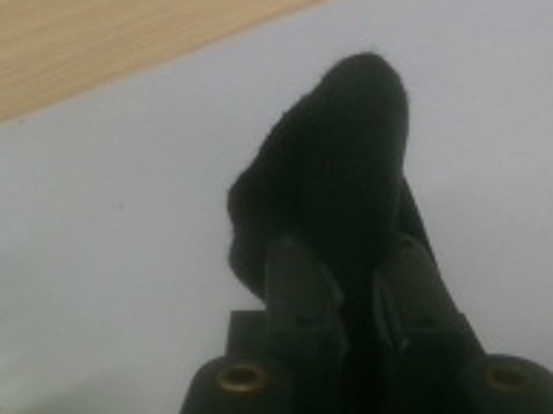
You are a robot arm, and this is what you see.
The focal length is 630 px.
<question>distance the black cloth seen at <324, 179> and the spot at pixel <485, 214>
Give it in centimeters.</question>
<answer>about 21.8 centimeters</answer>
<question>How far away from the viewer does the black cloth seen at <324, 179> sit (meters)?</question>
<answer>about 0.115 meters</answer>
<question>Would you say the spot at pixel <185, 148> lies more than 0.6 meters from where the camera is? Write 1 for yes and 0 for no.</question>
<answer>0</answer>
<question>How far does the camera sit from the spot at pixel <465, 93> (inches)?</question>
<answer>about 12.9 inches</answer>
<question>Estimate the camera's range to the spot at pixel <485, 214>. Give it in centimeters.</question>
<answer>about 31.1 centimeters</answer>
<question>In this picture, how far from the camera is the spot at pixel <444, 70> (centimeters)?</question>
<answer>about 33.2 centimeters</answer>
